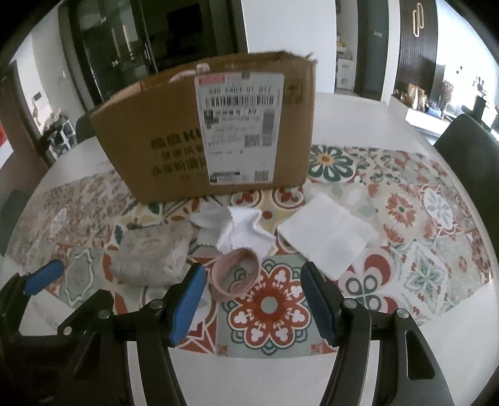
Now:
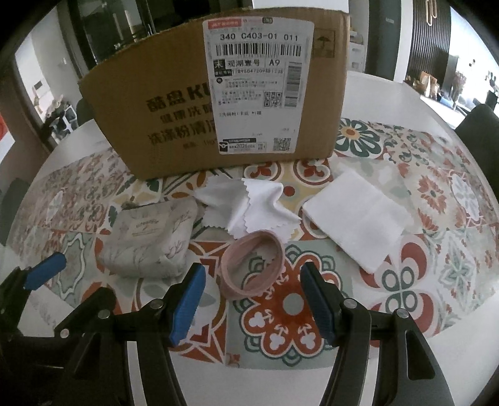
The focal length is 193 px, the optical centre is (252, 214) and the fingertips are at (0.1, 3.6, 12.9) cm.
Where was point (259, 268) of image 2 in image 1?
[242, 277]
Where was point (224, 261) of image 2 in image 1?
[214, 271]
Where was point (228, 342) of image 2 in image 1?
[218, 335]
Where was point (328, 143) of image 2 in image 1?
[300, 174]
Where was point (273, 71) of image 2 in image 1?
[251, 118]
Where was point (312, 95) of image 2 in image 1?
[284, 135]
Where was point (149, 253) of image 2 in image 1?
[154, 265]
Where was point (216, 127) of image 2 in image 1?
[207, 163]
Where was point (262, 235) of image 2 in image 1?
[244, 251]
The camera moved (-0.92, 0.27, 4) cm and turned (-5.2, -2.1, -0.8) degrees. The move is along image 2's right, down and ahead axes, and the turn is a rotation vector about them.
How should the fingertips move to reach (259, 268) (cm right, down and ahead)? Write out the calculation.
In image 1: (242, 277)
Lens distortion: too large to triangulate
Depth ≈ 14.1 cm
Right of the camera ≈ 0.5 cm
Down from the camera ≈ 4.1 cm
From the fingertips = (right, down, depth) − fingertips = (0.5, 4.1, 14.1) − (0.1, 3.6, 12.9) = (0.4, 0.5, 1.2) cm
Is that point where the fingertips would close? maybe
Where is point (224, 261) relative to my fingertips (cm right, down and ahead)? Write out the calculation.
In image 1: (214, 271)
Lens distortion: small
Without the rotation = (214, 271) rotated by (5.2, 2.1, 0.8) degrees = (221, 252)
Disparity in y = 252 − 261 = -9 px, too small to triangulate
Depth ≈ 12.6 cm
Right of the camera = (x − centre x) × depth ÷ focal length = (224 − 252) × 12.6 ÷ 193 = -1.8 cm
Down from the camera = (y − centre y) × depth ÷ focal length = (261 − 214) × 12.6 ÷ 193 = 3.1 cm
From the fingertips = (right, down, depth) − fingertips = (-1.8, 3.1, 12.6) − (0.1, 3.6, 12.9) = (-1.9, -0.5, -0.3) cm
Is that point where the fingertips would close? yes
